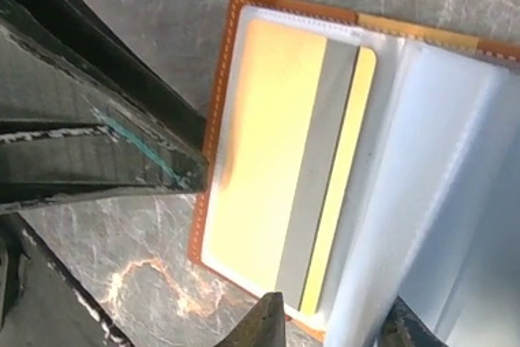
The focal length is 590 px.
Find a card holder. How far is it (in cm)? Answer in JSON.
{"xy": [362, 138], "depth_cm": 17.1}
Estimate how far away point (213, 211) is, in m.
0.217
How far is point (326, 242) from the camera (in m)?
0.184
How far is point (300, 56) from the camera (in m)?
0.183
